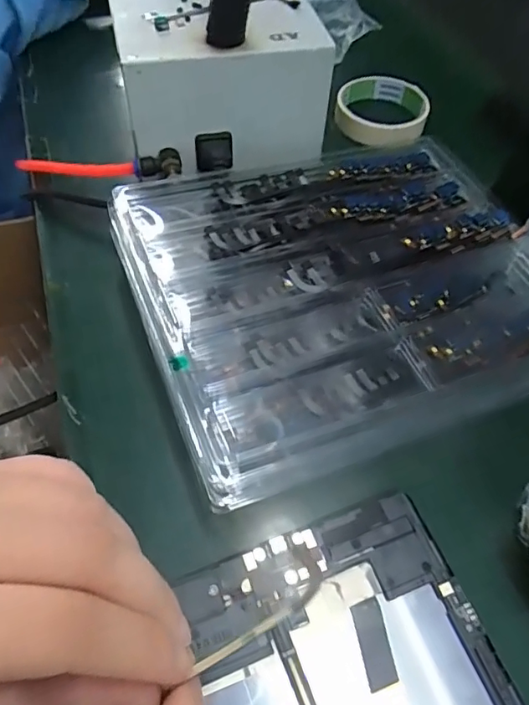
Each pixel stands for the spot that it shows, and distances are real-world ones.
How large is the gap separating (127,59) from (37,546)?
0.339 meters

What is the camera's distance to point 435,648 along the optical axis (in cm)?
23.5

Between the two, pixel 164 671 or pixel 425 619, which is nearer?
pixel 164 671

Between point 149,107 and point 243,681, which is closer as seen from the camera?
point 243,681

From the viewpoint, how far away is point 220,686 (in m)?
0.224

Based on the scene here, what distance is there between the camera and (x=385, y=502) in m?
0.268

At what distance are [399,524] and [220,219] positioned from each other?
223 mm

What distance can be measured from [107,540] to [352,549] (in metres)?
0.147

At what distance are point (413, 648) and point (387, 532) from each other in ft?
0.167

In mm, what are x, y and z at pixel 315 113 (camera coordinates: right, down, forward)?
(41, -194, 418)

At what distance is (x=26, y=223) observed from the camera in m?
0.646

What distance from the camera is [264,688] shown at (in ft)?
0.736

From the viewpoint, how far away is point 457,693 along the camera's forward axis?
0.226 meters

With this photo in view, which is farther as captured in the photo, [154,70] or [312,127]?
[312,127]

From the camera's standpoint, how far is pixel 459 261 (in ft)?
1.169

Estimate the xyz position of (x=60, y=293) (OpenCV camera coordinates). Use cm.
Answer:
(-15.1, -4.4, 38.0)

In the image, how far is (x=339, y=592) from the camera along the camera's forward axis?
0.803 feet

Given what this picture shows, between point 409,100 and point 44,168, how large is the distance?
1.177 feet

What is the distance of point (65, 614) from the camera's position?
0.418 ft

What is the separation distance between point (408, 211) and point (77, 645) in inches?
13.62

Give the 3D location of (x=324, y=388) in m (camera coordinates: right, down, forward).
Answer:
(0.034, 0.020, 0.292)

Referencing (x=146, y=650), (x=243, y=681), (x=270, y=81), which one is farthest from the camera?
(x=270, y=81)

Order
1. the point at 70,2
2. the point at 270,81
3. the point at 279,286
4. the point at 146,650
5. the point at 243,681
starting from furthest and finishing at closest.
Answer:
the point at 70,2 → the point at 270,81 → the point at 279,286 → the point at 243,681 → the point at 146,650
